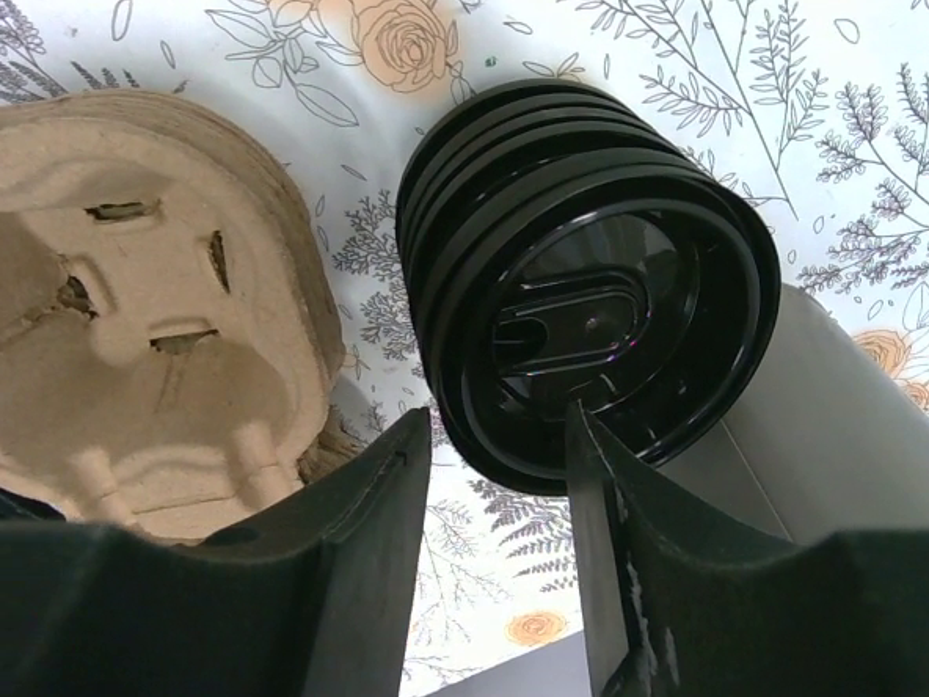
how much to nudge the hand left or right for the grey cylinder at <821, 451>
94 mm right to line up with the grey cylinder at <821, 451>.

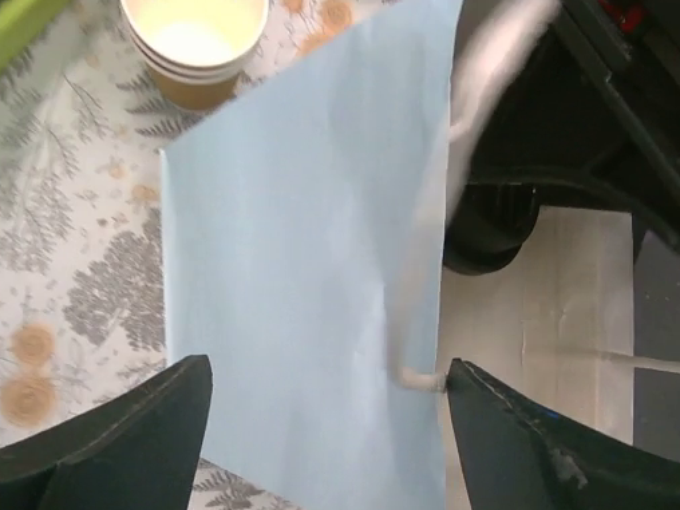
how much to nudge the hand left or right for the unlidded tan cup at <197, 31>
82 mm left to line up with the unlidded tan cup at <197, 31>.

